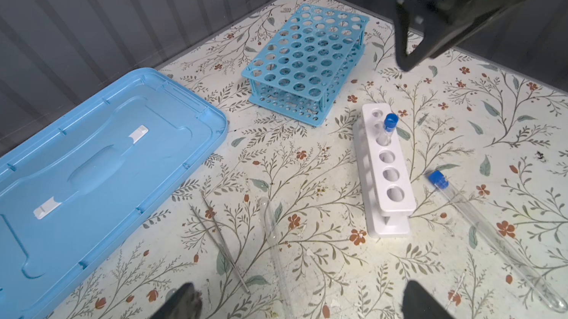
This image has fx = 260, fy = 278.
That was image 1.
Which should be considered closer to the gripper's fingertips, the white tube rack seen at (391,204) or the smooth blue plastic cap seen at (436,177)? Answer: the white tube rack
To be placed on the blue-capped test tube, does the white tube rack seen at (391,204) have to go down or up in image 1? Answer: up
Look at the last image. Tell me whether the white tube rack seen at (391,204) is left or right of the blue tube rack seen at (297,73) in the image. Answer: right
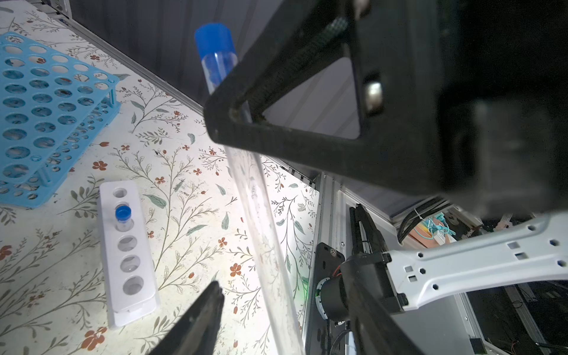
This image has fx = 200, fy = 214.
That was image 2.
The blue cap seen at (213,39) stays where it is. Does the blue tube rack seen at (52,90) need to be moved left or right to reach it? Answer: right
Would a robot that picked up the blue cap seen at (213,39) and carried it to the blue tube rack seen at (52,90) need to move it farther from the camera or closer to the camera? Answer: farther
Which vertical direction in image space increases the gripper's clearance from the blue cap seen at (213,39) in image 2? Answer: down
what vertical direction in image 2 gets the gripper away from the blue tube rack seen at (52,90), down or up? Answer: down
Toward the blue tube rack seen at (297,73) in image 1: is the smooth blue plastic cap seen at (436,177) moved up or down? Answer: up
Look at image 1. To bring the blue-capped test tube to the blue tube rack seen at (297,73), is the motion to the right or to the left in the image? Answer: left
